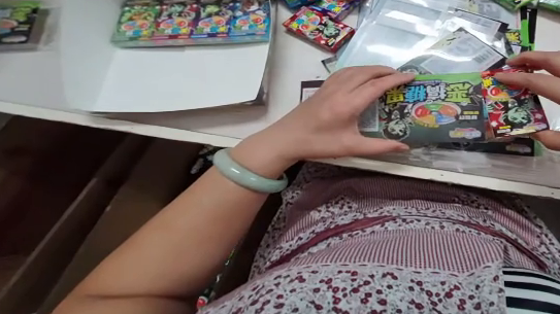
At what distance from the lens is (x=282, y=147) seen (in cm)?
30.1

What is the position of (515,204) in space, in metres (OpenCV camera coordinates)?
(0.278, 0.088, 0.370)

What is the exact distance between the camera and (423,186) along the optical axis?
1.376 ft

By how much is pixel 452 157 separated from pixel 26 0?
0.60 metres

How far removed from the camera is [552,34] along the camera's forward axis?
30.8 cm

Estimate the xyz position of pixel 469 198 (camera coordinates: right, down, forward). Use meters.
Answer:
(0.220, 0.074, 0.380)

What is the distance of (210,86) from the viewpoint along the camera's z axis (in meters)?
0.41

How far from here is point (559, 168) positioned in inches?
11.76

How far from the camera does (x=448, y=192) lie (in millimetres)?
401

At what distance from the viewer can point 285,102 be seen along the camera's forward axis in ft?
1.35

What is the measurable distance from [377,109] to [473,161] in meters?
0.14

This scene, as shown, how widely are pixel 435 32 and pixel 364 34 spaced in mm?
88

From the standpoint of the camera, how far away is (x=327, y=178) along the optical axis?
1.625 ft

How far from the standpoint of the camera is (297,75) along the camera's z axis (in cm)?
40.9

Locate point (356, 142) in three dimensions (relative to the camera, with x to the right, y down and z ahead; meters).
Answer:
(0.062, -0.013, 0.288)

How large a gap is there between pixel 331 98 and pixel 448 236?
20.6 cm
